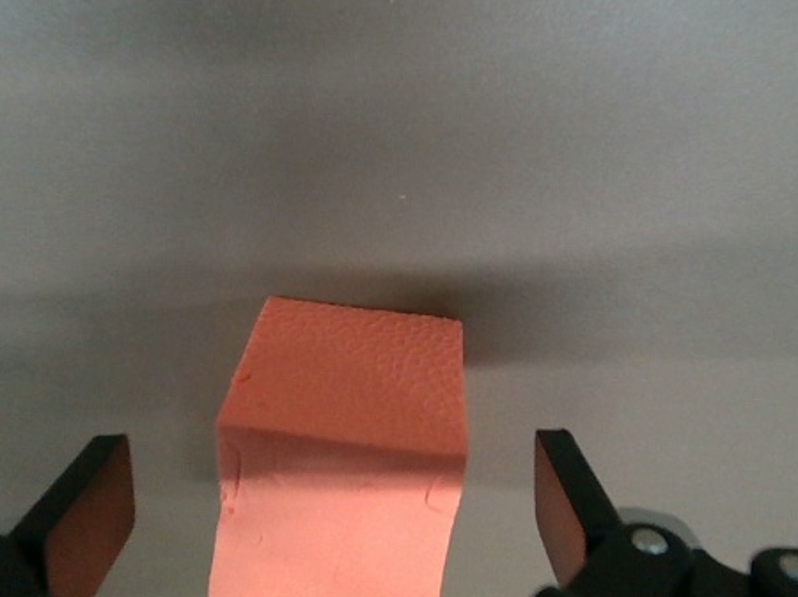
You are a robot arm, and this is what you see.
1. What distance is the orange block from the robot's fingertips, in mm? Return JSON.
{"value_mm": 13}
